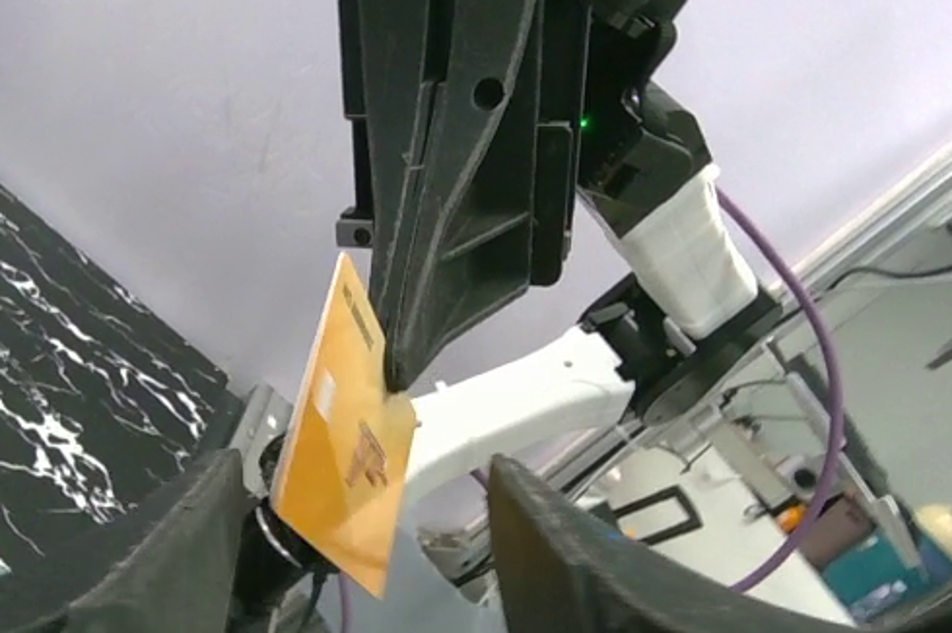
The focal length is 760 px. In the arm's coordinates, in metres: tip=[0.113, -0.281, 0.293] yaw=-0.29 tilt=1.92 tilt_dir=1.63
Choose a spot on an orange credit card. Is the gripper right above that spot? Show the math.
Orange credit card: at (337, 492)
Spot straight below the gripper: (331, 503)
Gap right in the picture ~ 0.001 m
Gap up in the picture ~ 0.006 m
Picture right, in the arm's axes = (cos(yaw), sin(yaw)) = (cos(-0.29), sin(-0.29)) = (0.958, -0.286)
Picture up, in the arm's axes = (-sin(yaw), cos(yaw)) = (0.286, 0.958)
Move = gap right * picture right + gap up * picture up = 0.001 * (0.958, -0.286) + 0.006 * (0.286, 0.958) = (0.003, 0.005) m
Target = tip + move = (0.113, -0.281) + (0.003, 0.005) = (0.116, -0.276) m
Distance to move = sqrt(0.003**2 + 0.005**2) = 0.006 m
Lined up (within 0.02 m)? 0.006 < 0.02, so yes
